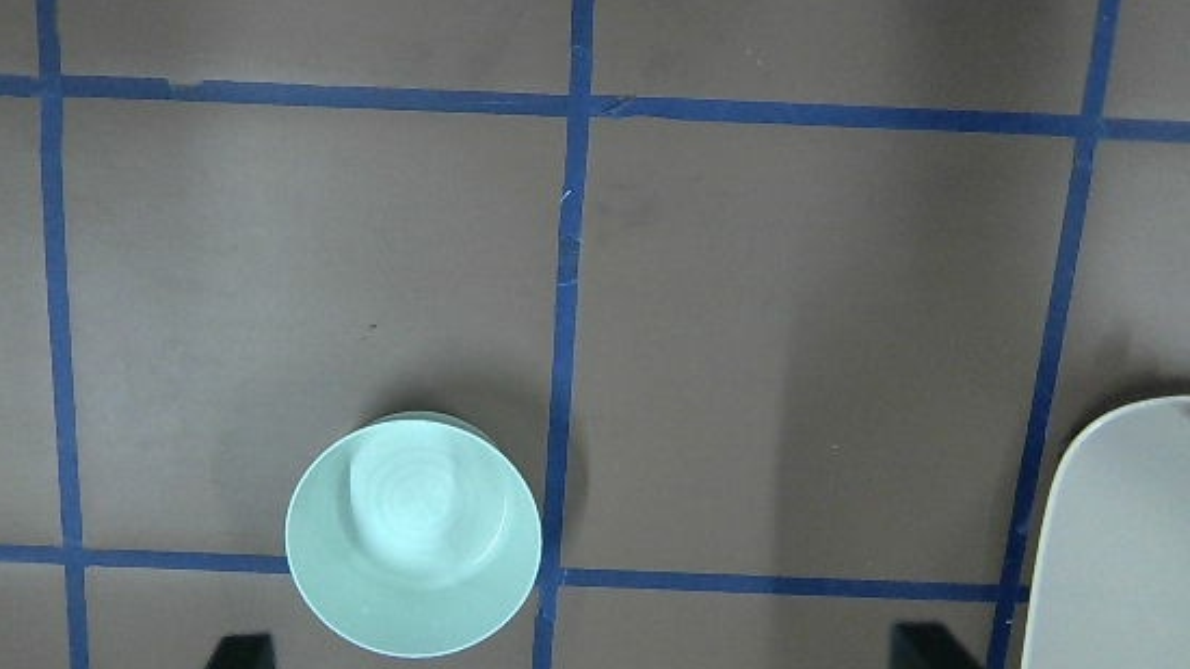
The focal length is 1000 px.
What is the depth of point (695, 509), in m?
0.508
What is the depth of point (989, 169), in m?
0.468
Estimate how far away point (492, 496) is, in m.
0.505
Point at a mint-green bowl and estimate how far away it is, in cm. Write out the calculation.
Position in the image: (416, 533)
Edges: (358, 429), (468, 648)
Span in pixels = √((468 - 358)² + (648 - 429)²) = 245 px
Real span ≈ 11.8 cm
Depth = focal length × real span / span in pixels = 1000 × 11.8 / 245 = 48.2 cm
